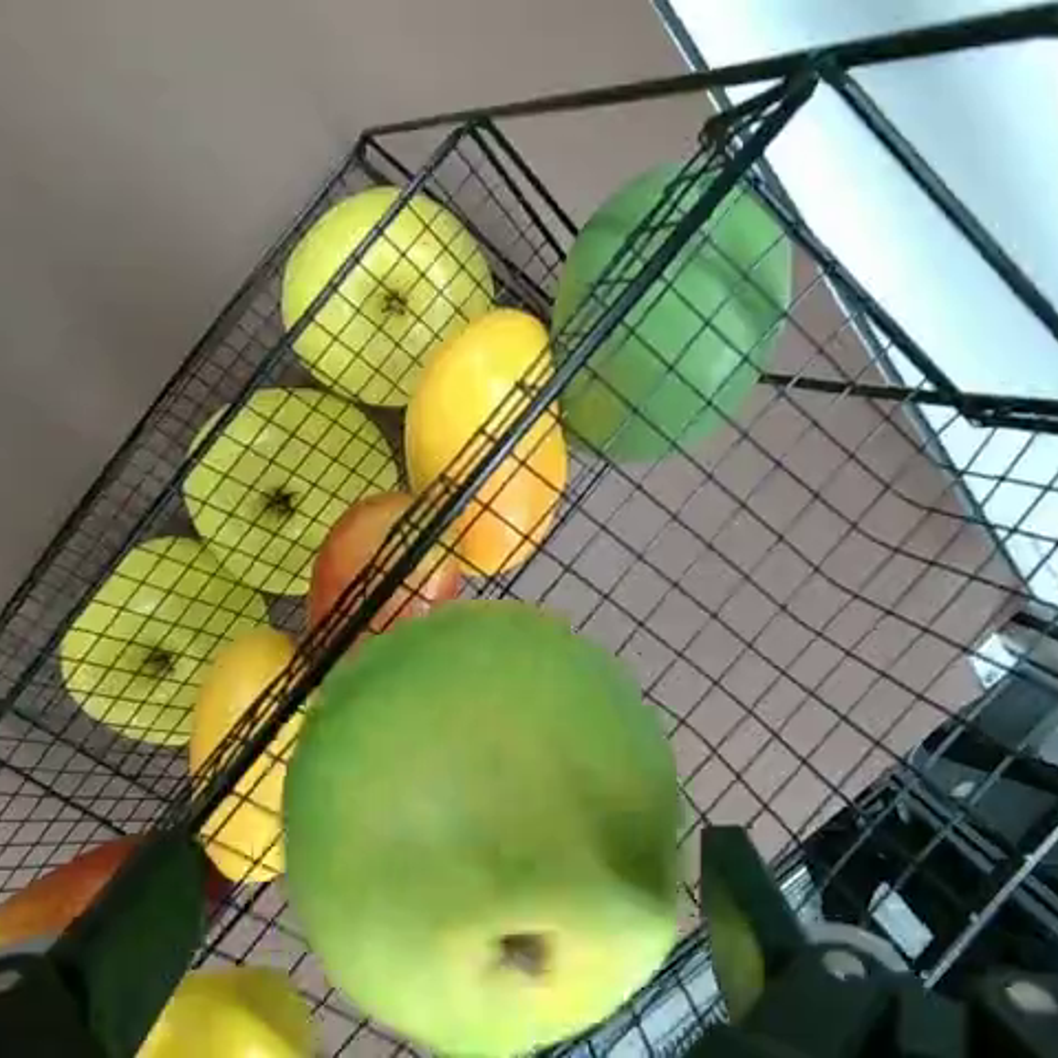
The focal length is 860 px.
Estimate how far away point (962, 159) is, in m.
0.55
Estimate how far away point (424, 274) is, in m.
0.41
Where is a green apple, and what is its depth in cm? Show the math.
Location: (415, 287)
Endpoints: (310, 368), (449, 211)
Size in the image = √((449 - 310)² + (368 - 211)²) = 210 px
Actual size ≈ 10.3 cm
Depth = focal length · actual size / size in the image = 860 · 10.3 / 210 = 42.2 cm
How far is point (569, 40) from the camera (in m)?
0.50
